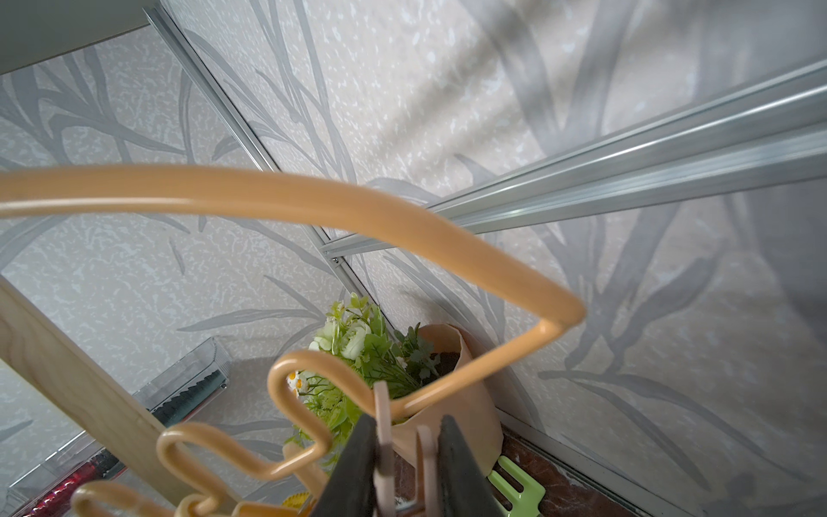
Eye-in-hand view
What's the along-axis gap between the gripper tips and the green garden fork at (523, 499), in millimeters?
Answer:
Still 159 millimeters.
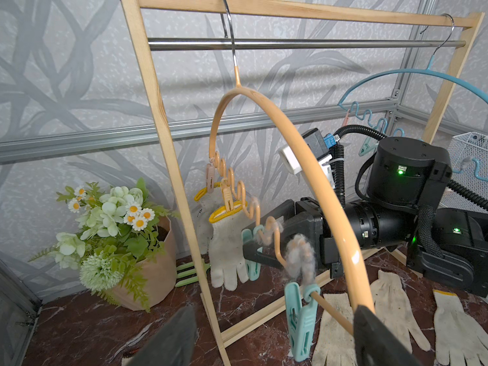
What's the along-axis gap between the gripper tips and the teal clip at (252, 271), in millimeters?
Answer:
Still 134 millimeters.
